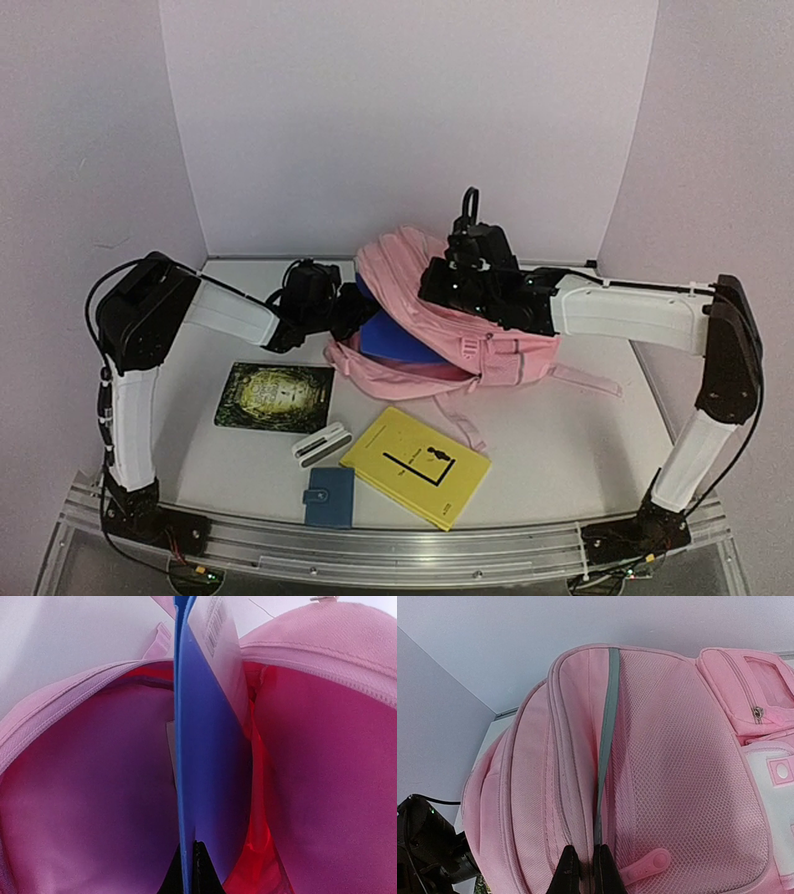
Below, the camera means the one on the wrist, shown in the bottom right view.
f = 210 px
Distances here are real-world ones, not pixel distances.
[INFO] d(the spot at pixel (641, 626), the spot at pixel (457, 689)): 61.2 cm
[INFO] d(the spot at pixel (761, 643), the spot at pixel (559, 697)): 47.6 cm
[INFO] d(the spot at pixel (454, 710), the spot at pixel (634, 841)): 70.1 cm
